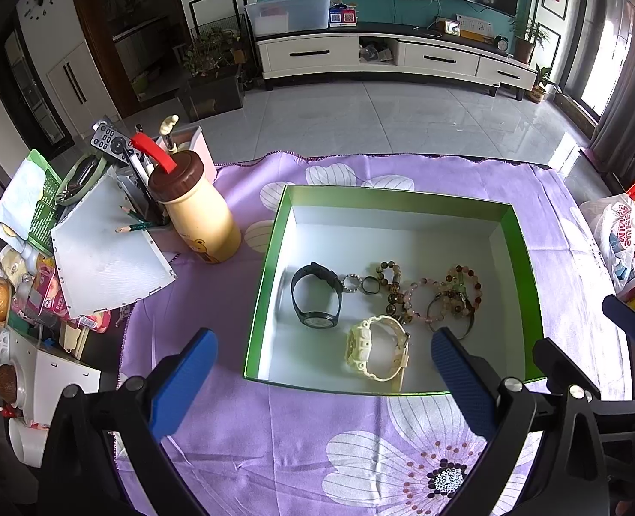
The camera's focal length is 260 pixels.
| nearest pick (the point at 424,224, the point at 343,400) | The point at 343,400. |
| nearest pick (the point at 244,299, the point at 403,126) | The point at 244,299. |
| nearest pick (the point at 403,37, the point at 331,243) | The point at 331,243. |
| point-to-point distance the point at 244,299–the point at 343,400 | 159 millimetres. |
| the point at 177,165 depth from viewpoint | 227 millimetres. |
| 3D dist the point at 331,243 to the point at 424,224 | 121 millimetres. |
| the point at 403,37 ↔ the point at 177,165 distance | 1646 millimetres. |
